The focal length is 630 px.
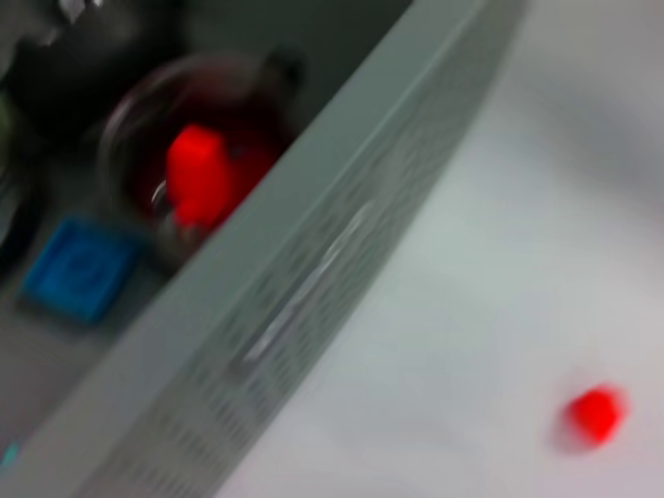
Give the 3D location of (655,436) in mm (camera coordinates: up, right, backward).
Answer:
(-72, 130, -251)

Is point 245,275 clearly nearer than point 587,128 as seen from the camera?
Yes

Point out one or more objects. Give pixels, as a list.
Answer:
- red block [198,174]

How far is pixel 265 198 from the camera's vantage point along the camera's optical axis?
0.125 metres

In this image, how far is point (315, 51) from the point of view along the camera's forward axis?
31.3 centimetres

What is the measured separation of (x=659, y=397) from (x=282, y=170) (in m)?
0.207

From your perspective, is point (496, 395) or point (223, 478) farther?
point (496, 395)

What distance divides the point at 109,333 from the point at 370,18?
0.649ft

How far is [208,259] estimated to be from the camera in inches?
4.74

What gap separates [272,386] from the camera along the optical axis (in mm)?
192

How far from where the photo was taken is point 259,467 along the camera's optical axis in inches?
9.54

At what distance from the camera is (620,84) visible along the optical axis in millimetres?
313

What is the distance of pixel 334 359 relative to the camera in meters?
0.259

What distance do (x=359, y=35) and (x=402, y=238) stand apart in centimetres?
11.0

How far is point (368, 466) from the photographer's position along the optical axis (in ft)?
0.799

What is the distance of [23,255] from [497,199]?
20.8cm

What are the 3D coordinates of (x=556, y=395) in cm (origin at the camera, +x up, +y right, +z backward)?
(-5.8, 9.3, -25.6)

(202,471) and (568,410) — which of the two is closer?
(202,471)
